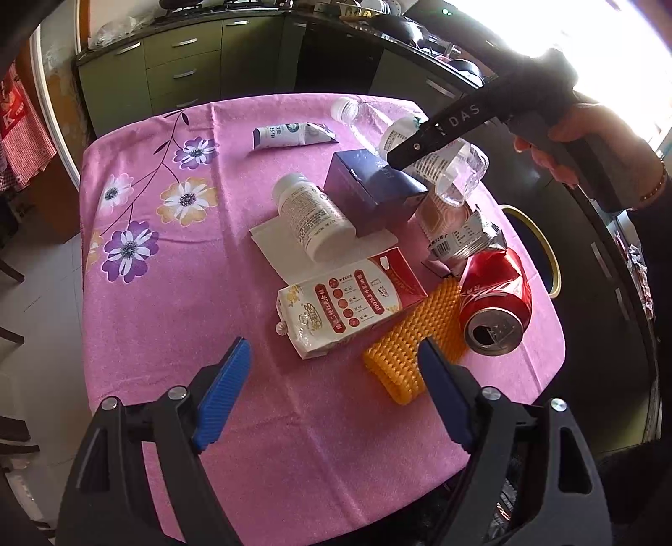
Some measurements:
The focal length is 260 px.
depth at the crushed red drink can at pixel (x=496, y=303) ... 7.0 inches
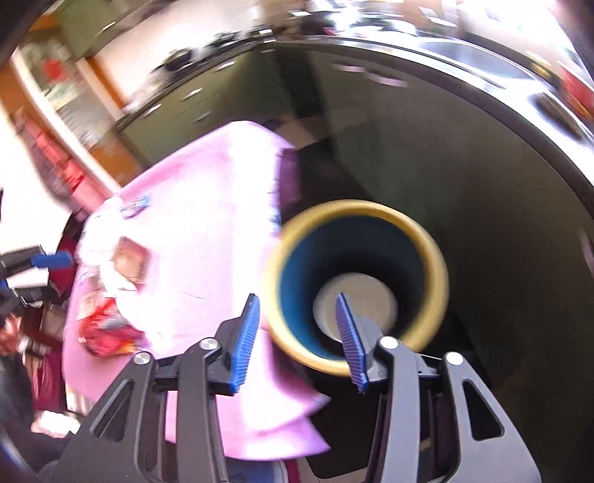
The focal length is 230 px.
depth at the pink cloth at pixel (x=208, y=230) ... 12.4 inches
